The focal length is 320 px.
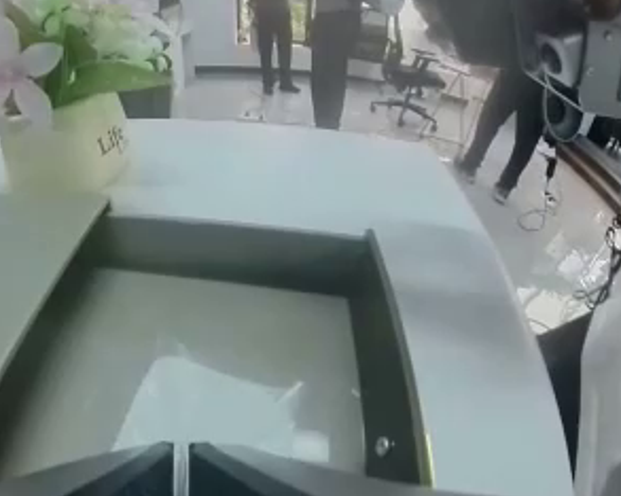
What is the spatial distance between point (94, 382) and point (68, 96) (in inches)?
7.70

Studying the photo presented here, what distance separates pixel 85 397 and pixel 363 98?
10.885 ft

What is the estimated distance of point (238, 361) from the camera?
14.5cm

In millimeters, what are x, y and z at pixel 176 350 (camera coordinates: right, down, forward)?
(-61, 49, 138)

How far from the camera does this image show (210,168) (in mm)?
290

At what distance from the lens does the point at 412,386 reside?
0.378 ft

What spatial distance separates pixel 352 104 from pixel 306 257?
10.280 feet

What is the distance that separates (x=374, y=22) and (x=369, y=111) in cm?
75.7

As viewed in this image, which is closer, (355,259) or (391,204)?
(355,259)

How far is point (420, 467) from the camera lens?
0.10 metres

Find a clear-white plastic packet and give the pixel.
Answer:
[219,397]

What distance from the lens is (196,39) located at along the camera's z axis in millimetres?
3095

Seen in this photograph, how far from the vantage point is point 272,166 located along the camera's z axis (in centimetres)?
31.0

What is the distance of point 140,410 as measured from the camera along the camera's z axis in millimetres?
114

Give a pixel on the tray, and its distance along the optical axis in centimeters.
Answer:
(229, 249), 16.8 centimeters

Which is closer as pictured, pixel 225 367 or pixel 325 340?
pixel 225 367

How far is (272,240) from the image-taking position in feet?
0.55

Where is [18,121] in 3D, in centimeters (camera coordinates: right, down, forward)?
(-20.1, -10.5, 16.3)

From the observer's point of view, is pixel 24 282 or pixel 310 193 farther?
pixel 310 193
